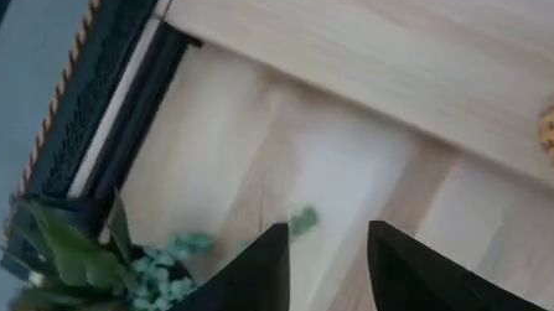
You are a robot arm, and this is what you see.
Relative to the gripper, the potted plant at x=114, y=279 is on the left.
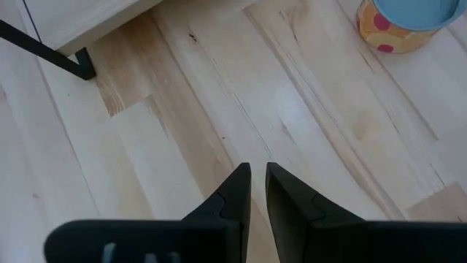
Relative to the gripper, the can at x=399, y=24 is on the right.
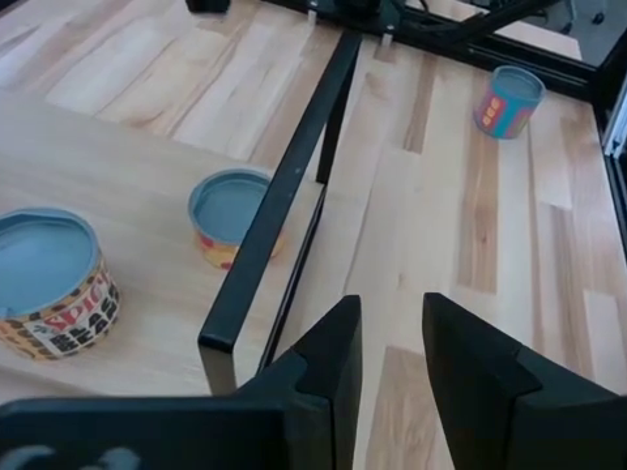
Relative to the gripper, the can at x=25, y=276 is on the left.
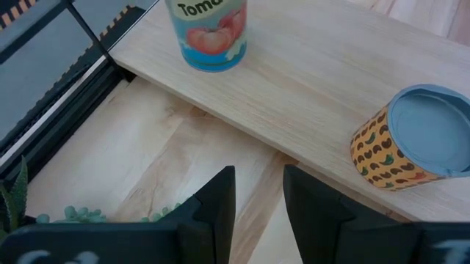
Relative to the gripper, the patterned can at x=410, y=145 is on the right.
